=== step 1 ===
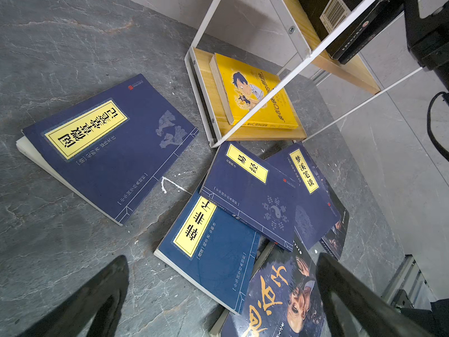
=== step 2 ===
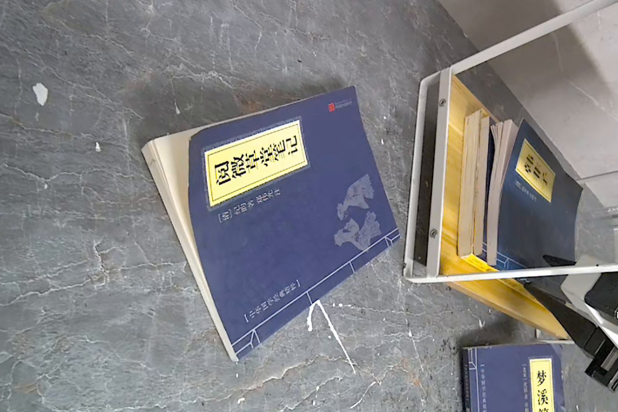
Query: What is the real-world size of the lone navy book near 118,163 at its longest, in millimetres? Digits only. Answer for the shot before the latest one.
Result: 186
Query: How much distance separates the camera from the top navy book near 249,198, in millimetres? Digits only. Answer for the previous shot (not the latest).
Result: 323
